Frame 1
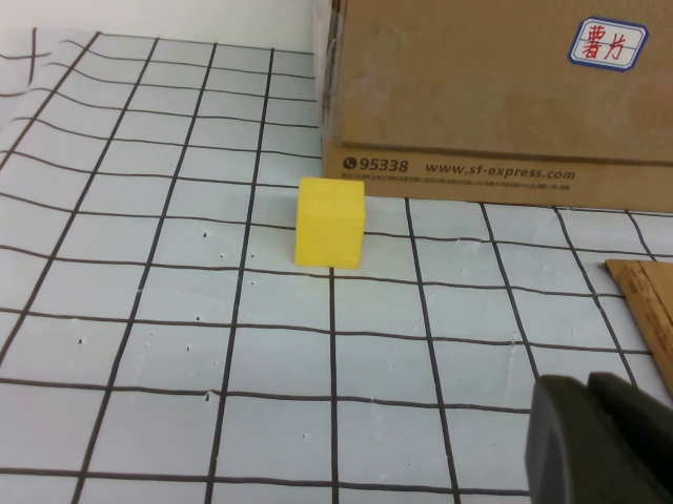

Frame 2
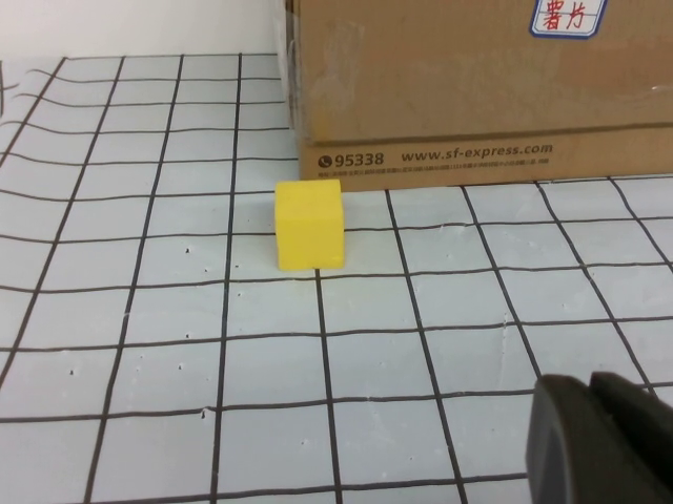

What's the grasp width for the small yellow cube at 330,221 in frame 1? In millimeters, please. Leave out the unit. 36
